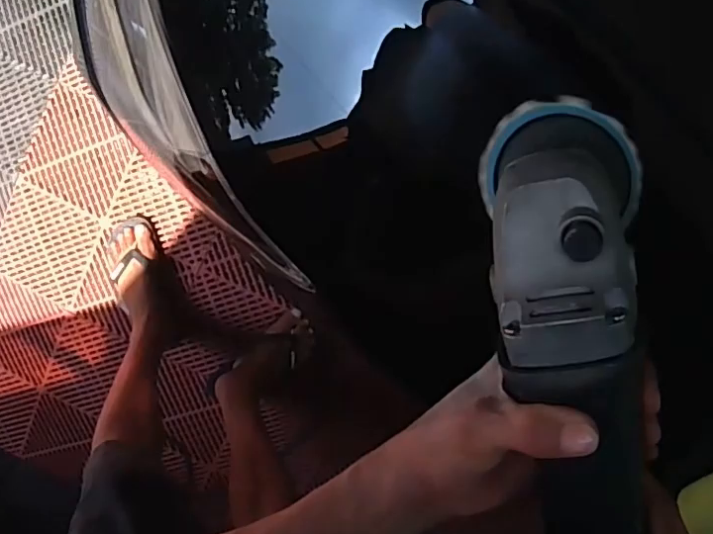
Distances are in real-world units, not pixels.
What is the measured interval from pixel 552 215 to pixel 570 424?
8.6 cm

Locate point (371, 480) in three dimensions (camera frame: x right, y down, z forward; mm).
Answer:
(9, 112, 305)

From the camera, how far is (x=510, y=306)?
0.246m

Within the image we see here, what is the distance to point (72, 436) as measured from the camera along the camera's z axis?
117.2 cm

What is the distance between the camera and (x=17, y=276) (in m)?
1.074

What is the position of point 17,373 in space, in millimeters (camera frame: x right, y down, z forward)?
(-709, 232, 1128)

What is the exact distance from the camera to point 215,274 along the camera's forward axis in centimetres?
111.6

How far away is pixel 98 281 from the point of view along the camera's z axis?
1095 mm

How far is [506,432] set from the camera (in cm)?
25.1

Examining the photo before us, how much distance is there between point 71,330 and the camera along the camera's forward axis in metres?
1.114

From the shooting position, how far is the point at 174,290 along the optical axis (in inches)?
43.17

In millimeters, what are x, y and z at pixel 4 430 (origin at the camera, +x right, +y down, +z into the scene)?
(-776, 376, 1158)

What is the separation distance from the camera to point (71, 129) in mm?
1004
